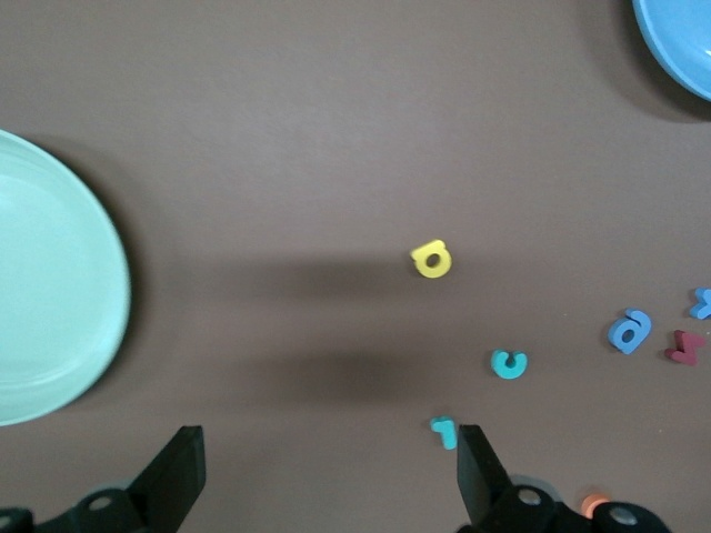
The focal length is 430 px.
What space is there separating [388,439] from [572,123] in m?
0.272

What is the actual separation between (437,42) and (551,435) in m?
0.312

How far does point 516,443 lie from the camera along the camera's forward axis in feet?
1.133

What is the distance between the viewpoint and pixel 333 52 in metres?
0.287

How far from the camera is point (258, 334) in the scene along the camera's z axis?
31.5 centimetres

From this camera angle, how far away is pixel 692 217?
324 mm

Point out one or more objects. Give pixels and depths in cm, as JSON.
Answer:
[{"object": "green plate", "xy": [46, 289], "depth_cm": 29.3}]

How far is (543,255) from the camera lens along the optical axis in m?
0.321

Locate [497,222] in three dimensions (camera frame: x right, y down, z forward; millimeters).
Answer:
(101, -36, 314)

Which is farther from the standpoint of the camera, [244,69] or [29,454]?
[29,454]

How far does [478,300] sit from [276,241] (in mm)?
155

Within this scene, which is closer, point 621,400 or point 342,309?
point 342,309

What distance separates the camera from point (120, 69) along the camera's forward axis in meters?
0.279

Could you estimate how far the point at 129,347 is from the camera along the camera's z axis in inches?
12.15

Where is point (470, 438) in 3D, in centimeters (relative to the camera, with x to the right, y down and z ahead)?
(3.5, 5.3, 13.6)

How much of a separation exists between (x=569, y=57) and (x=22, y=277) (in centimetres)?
40.6

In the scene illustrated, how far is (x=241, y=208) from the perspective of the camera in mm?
299
